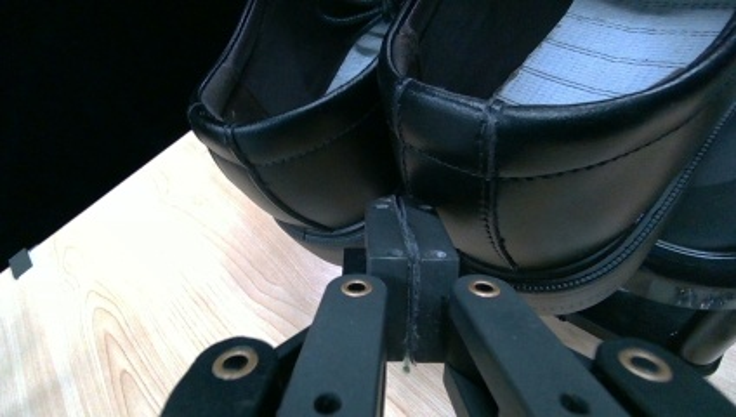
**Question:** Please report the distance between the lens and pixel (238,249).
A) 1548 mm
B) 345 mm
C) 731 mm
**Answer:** B)

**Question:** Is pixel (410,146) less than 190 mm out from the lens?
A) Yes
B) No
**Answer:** A)

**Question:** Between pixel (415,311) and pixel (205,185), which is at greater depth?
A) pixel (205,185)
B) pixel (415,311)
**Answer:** A)

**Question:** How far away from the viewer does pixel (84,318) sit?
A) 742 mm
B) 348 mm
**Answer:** B)

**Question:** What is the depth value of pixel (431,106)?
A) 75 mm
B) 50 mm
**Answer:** A)

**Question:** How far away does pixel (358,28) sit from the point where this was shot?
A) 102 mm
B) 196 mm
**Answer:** B)

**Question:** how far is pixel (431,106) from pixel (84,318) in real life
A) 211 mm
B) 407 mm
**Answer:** B)

